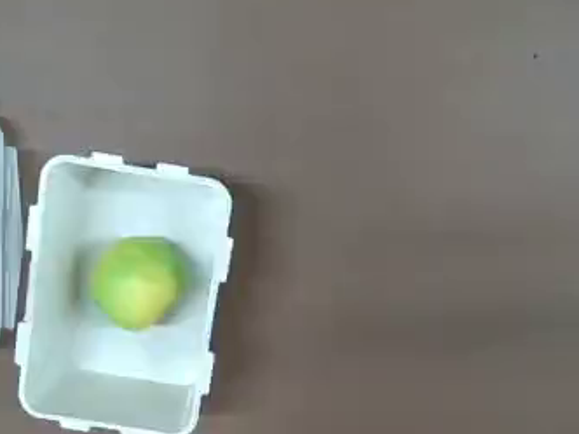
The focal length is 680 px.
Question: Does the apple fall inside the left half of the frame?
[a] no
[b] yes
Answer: [b] yes

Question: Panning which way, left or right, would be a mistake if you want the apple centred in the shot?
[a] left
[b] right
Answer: [b] right

